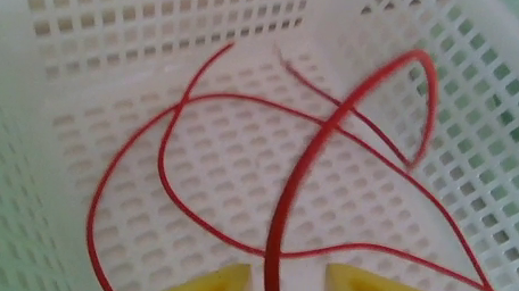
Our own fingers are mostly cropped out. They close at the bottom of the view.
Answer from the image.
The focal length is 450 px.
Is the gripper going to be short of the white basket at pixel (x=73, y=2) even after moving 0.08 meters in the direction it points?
yes
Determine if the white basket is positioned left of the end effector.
yes
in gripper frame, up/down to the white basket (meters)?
up: 0.031
